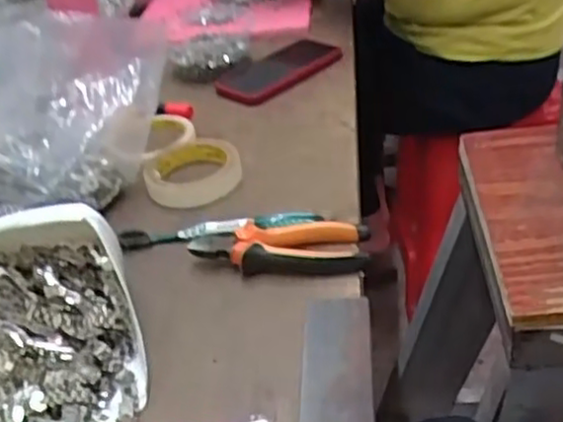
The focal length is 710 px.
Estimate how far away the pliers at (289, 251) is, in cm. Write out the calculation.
Opposite edges: (187, 250), (358, 247)
True span across the view ≈ 14.7 cm
Span in the image = sqrt((358 - 187)^2 + (250 - 247)^2) = 171 px
Distance = focal length * true span / span in the image = 710 * 14.7 / 171 = 61.0 cm
